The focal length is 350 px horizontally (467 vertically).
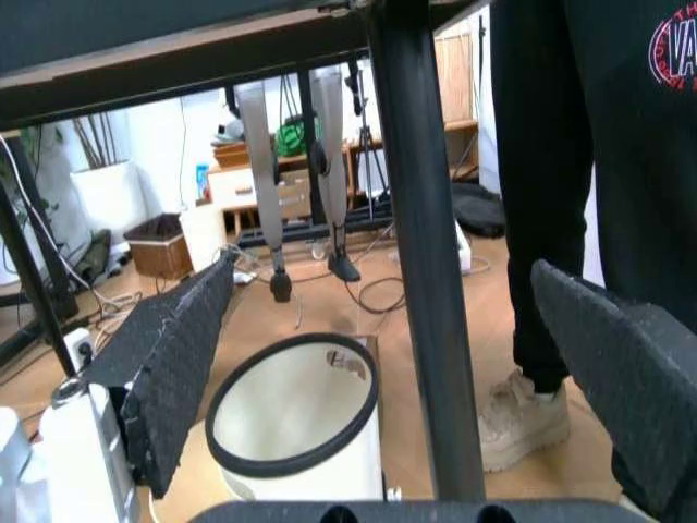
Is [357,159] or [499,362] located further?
[357,159]

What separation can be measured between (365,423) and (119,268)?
2493 millimetres

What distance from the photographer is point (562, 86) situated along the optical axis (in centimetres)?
54.6

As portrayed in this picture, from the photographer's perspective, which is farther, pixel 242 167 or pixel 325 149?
pixel 242 167

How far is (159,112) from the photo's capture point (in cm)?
257.6

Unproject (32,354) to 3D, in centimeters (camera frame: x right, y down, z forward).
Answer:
(-141.5, 30.8, 160.6)

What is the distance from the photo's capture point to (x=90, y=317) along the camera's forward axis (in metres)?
1.838

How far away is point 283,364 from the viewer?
542 mm

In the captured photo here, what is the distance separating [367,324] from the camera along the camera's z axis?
1.380 metres

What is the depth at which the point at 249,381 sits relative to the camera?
0.513m

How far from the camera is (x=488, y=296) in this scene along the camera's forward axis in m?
1.381

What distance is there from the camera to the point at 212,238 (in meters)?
2.024

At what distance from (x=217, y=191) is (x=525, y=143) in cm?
206.2

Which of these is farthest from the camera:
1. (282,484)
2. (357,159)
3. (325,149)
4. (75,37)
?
(357,159)

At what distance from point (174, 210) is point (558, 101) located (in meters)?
2.765

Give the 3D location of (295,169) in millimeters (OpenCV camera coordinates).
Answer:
(-294, -436, 2182)

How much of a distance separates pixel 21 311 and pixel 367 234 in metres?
1.868

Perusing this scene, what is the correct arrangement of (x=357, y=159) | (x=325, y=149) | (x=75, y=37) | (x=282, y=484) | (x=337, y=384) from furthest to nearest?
(x=357, y=159), (x=325, y=149), (x=337, y=384), (x=282, y=484), (x=75, y=37)

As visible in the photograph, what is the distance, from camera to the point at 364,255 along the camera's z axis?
192.8 cm

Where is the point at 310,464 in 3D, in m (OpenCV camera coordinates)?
(-0.031, 0.144, 0.341)

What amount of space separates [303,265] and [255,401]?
143.6 centimetres

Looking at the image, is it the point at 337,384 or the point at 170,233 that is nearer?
the point at 337,384

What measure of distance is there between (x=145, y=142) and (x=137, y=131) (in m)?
0.078
